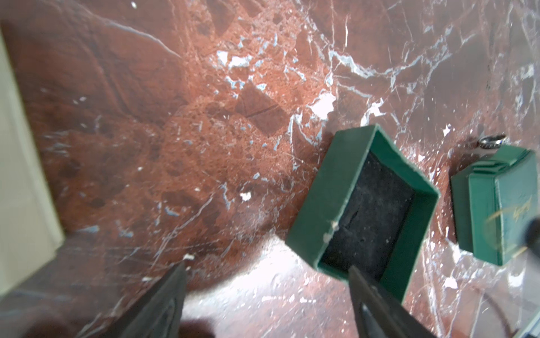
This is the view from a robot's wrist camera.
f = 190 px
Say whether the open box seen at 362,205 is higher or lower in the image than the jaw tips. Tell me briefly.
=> The open box seen at 362,205 is higher in the image.
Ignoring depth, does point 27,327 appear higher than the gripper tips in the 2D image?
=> No.
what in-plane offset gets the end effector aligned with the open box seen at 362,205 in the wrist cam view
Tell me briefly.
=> Roughly 6.2 cm to the right and 1.1 cm up.
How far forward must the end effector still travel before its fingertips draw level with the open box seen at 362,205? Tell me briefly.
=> Approx. 3.9 cm.
